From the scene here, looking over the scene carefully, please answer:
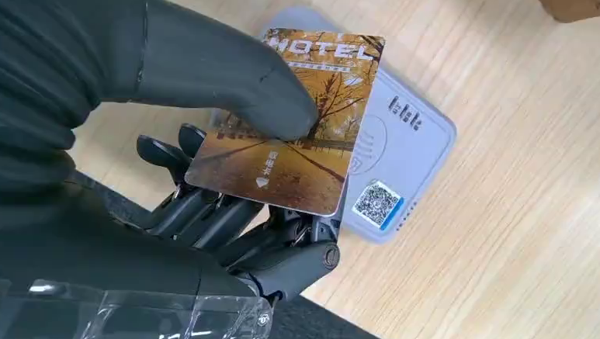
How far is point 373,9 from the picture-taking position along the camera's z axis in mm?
200

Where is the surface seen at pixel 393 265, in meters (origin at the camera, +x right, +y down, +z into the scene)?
(0.064, 0.067, 0.229)

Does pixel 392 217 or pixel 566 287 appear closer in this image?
pixel 392 217

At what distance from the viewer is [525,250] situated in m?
0.251

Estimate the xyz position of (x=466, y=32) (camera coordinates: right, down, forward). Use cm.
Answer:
(10.7, -8.8, 21.4)

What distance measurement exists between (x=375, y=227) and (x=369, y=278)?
0.177ft

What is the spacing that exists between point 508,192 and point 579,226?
7.8 centimetres

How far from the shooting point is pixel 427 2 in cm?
20.6

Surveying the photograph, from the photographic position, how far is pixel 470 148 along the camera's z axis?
22.7cm

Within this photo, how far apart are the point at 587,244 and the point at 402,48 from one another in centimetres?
22.4

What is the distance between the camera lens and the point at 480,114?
22.5 centimetres

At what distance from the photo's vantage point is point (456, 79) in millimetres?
218

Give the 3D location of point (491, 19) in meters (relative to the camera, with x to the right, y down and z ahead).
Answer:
(0.125, -0.098, 0.216)

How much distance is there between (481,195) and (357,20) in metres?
0.148

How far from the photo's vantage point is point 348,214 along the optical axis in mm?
186

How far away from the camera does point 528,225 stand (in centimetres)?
24.8

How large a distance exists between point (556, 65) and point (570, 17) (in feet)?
0.100

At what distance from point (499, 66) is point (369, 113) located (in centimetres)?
11.3

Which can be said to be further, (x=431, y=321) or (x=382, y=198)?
(x=431, y=321)

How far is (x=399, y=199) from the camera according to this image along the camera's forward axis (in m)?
0.192
